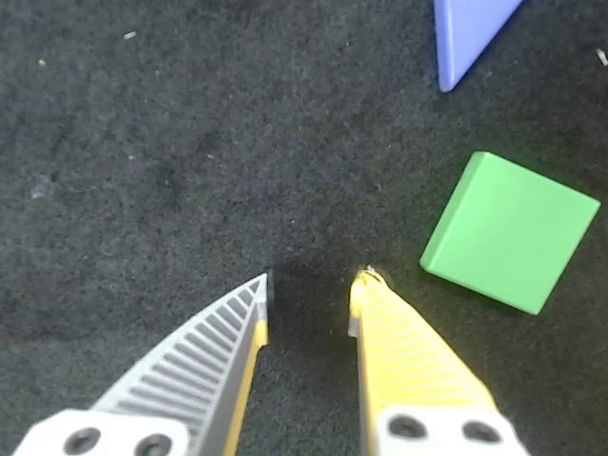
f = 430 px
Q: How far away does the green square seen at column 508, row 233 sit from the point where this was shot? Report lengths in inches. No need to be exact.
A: ~5 in
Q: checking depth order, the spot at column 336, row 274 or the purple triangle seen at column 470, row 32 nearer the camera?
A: the purple triangle seen at column 470, row 32
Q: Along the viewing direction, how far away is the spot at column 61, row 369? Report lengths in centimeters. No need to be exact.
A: ~15 cm
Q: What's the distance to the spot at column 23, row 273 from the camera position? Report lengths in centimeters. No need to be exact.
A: ~15 cm
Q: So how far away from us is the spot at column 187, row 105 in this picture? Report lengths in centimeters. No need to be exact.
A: ~13 cm
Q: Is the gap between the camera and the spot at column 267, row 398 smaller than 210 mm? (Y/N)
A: Y
